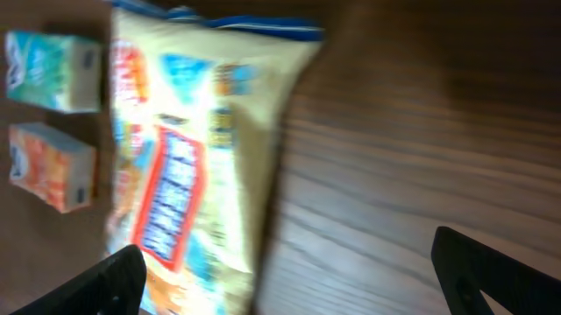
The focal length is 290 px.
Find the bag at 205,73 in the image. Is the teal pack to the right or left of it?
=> left
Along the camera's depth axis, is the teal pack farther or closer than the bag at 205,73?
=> farther
